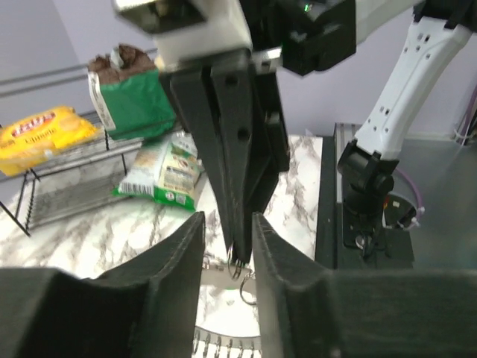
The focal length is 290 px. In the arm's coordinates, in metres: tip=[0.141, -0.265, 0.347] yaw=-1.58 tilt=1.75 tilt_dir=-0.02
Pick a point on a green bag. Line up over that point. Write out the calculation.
Green bag: pixel (130, 100)
Spot straight below the gripper: (239, 282)
Error right in the image ≈ -0.203 m
Error up in the image ≈ 0.389 m
Image right, in the arm's axes = (cos(yaw), sin(yaw)) = (cos(-1.58), sin(-1.58)) = (-0.009, -1.000)
Image up, in the arm's axes = (-sin(yaw), cos(yaw)) = (1.000, -0.009)
Move = error right × image right + error up × image up = -0.203 × (-0.009, -1.000) + 0.389 × (1.000, -0.009) = (0.391, 0.199) m
Target = tip + move = (0.141, -0.265) + (0.391, 0.199) = (0.532, -0.066) m
Distance to move = √(0.391² + 0.199²) = 0.439 m
Lined up to begin with (within 0.02 m)? 0.439 ≥ 0.02, so no
